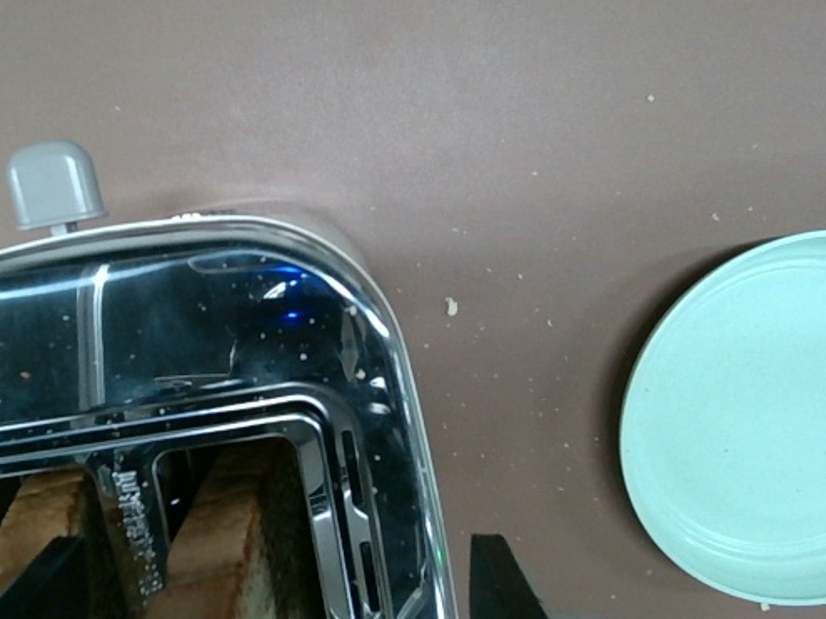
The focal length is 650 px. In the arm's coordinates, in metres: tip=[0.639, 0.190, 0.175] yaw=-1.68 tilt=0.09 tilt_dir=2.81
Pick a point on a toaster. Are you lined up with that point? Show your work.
Toaster: at (142, 331)
Spot straight below the gripper: (283, 538)
Offset right in the image ≈ -0.031 m
Offset up in the image ≈ 0.057 m
Image right, in the arm's axes = (cos(yaw), sin(yaw)) = (cos(-1.68), sin(-1.68)) = (-0.109, -0.994)
Image up, in the arm's axes = (-sin(yaw), cos(yaw)) = (0.994, -0.109)
Move = offset right × image right + offset up × image up = -0.031 × (-0.109, -0.994) + 0.057 × (0.994, -0.109) = (0.060, 0.025) m
Target = tip + move = (0.639, 0.190) + (0.060, 0.025) = (0.699, 0.215) m
Length of the move = √(0.060² + 0.025²) = 0.065 m
Lined up (within 0.02 m)? 0.065 ≥ 0.02, so no
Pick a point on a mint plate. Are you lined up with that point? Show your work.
Mint plate: at (751, 414)
Spot straight below the gripper: (283, 538)
Offset right in the image ≈ 0.234 m
Offset up in the image ≈ -0.034 m (as if seen from straight overhead; perspective puts the point's pixel above the landing spot)
Image right, in the arm's axes = (cos(yaw), sin(yaw)) = (cos(-1.68), sin(-1.68)) = (-0.109, -0.994)
Image up, in the arm's axes = (-sin(yaw), cos(yaw)) = (0.994, -0.109)
Move = offset right × image right + offset up × image up = 0.234 × (-0.109, -0.994) + (-0.034) × (0.994, -0.109) = (-0.059, -0.229) m
Target = tip + move = (0.639, 0.190) + (-0.059, -0.229) = (0.580, -0.039) m
Length of the move = √((-0.059)² + (-0.229)²) = 0.236 m
Lined up (within 0.02 m)? 0.236 ≥ 0.02, so no
